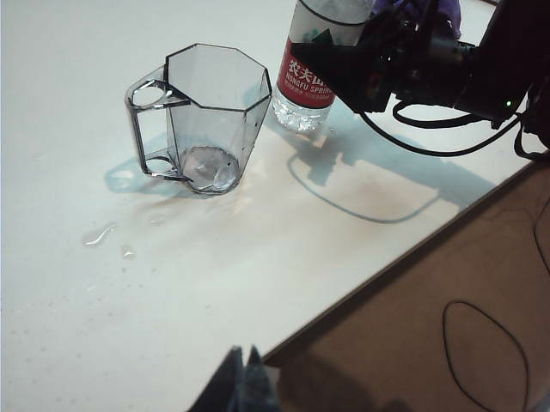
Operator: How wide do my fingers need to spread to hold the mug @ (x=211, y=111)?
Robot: about 10.1 centimetres
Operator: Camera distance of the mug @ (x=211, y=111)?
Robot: about 27.7 centimetres
